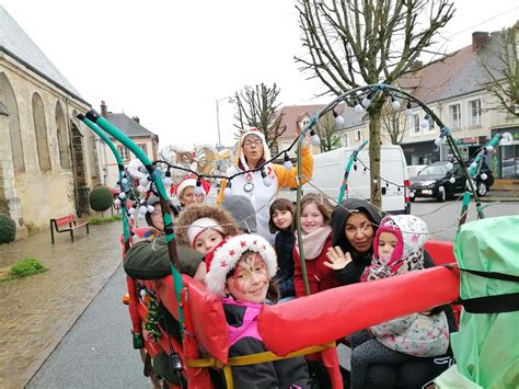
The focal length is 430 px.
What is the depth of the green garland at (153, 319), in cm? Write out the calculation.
Endpoints: (152, 292), (152, 340)
Actual size ~ 30.2 cm
Size in the image = 340 - 292 = 48 px
Depth = focal length * actual size / size in the image = 430 * 30.2 / 48 = 270.5 cm
